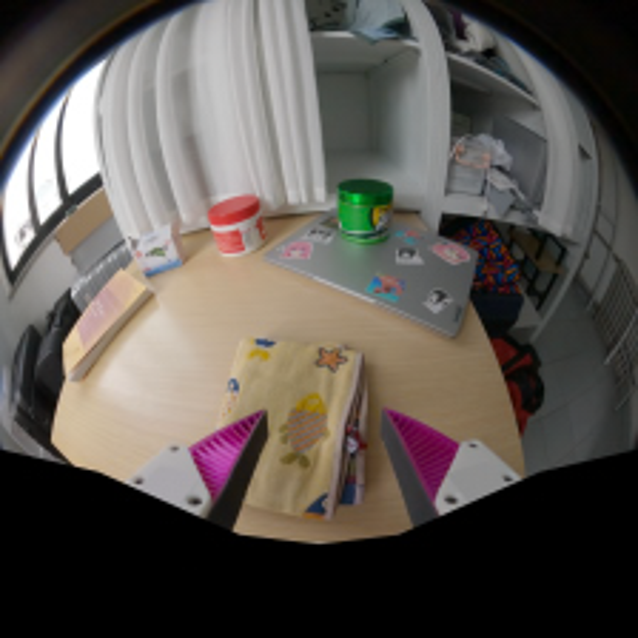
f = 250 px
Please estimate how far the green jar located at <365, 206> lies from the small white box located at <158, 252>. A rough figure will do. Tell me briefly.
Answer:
About 0.39 m apart.
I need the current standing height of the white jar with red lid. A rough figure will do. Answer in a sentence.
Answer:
I'd say 0.09 m.
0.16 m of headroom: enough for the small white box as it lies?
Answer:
Yes.
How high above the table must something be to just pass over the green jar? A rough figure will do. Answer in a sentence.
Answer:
Its top is 0.10 m up.
